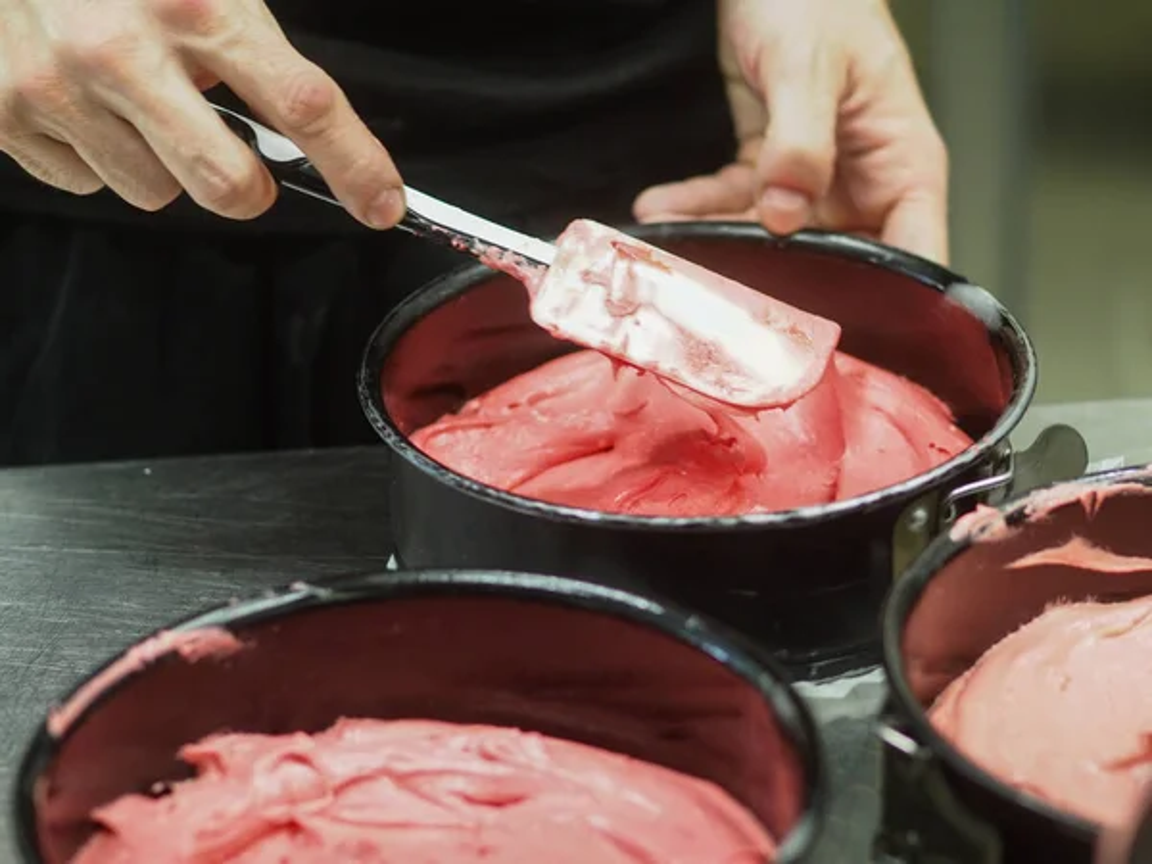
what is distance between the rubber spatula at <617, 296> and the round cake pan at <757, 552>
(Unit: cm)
11.9cm
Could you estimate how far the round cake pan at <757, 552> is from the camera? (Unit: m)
0.692m
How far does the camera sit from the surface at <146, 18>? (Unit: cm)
72.0cm
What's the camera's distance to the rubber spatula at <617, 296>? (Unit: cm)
77.2cm
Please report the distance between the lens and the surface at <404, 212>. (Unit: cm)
75.9cm
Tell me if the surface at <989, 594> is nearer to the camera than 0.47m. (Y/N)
N
